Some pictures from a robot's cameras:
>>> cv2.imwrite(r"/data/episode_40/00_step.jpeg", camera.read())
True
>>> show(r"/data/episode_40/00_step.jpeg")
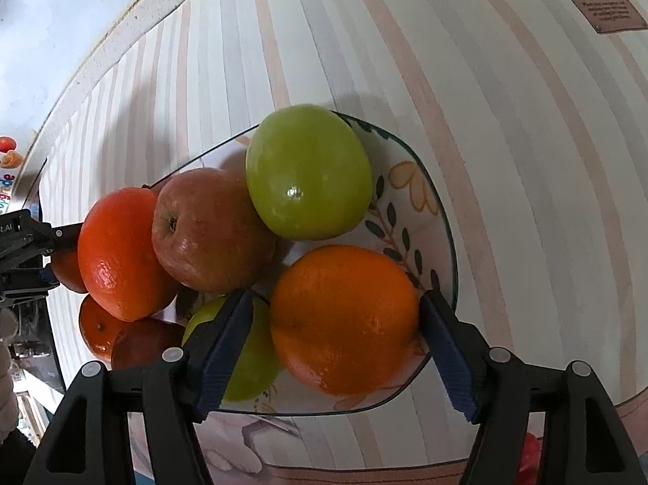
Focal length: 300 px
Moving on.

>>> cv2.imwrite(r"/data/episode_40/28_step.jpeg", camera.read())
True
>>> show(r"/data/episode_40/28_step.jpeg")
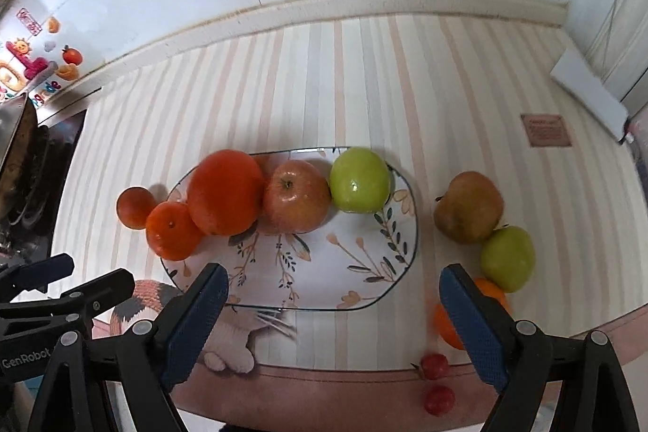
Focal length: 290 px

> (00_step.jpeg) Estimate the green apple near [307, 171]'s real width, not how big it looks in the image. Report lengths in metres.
The span of the green apple near [307, 171] from edge to edge is 0.051 m.
